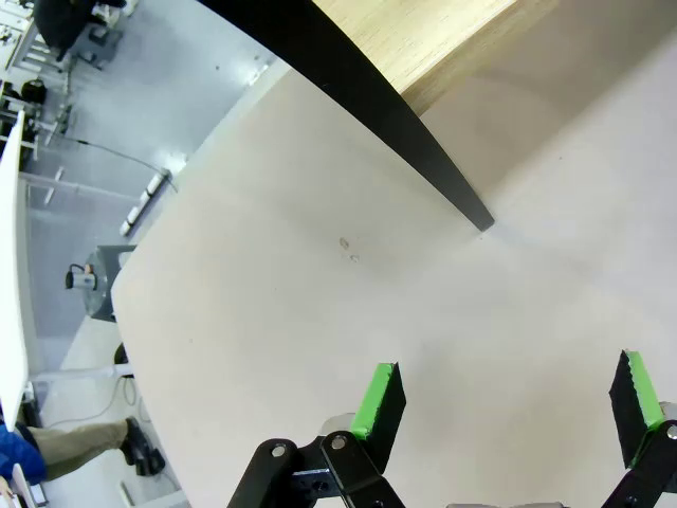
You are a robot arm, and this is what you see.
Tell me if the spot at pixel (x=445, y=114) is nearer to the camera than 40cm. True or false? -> true
